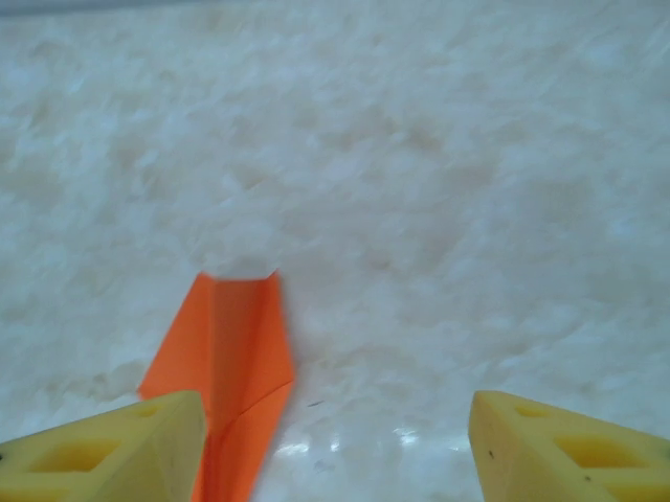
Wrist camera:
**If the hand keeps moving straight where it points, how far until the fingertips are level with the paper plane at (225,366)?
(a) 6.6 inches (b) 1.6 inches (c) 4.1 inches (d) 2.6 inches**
(a)

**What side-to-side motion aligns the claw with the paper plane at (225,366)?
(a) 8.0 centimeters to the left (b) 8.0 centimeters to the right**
(a)

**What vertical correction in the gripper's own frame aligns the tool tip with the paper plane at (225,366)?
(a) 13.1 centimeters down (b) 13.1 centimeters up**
(a)

